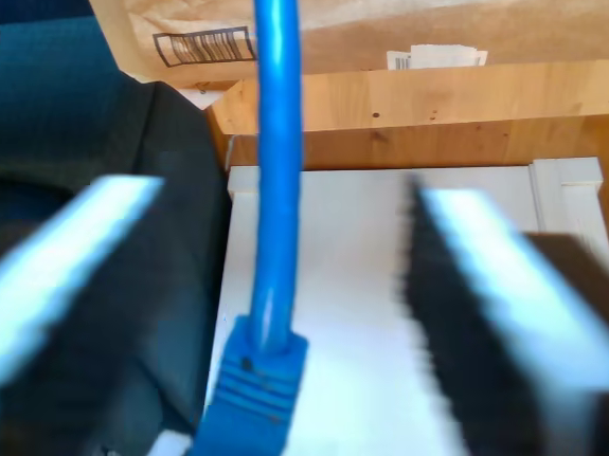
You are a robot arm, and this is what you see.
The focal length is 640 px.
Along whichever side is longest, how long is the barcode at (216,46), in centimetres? 7.0
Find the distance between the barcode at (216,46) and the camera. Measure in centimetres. 47.2
